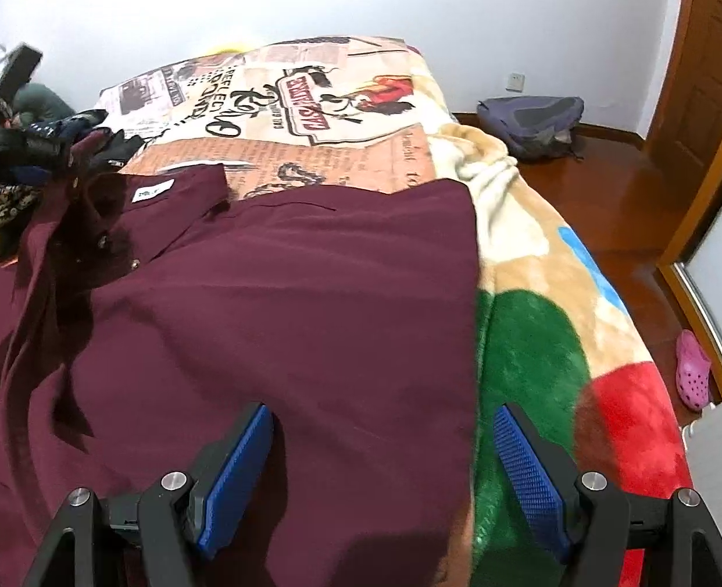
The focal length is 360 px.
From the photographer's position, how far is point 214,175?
317mm

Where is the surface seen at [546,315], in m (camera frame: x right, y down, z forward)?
(0.108, 0.012, 0.190)

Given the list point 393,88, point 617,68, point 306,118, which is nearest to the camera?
point 306,118

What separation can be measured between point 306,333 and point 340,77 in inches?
25.07

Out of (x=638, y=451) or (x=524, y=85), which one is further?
(x=524, y=85)

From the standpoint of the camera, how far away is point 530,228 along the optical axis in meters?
0.27

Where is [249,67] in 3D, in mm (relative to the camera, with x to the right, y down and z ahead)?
(-234, -466, 608)

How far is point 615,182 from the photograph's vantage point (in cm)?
127.0

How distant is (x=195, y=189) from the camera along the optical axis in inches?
12.18

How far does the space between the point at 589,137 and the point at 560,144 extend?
525mm

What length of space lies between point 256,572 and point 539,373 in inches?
6.02

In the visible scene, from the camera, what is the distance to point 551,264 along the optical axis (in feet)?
0.76

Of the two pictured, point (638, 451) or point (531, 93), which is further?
point (531, 93)

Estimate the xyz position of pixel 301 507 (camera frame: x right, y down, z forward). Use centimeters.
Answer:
(-2.0, 6.7, 9.8)

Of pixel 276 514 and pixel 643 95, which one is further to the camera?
pixel 643 95

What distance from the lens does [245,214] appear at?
0.904ft

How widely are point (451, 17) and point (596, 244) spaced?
1.10 m

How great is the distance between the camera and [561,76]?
4.339ft

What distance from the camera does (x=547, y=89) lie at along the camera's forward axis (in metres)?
1.39

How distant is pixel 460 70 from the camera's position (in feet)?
4.45

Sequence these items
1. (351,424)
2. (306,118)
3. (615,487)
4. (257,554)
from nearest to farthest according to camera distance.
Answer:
(615,487) → (257,554) → (351,424) → (306,118)

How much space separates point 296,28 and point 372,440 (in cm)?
159.5

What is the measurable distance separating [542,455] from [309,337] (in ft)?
0.32
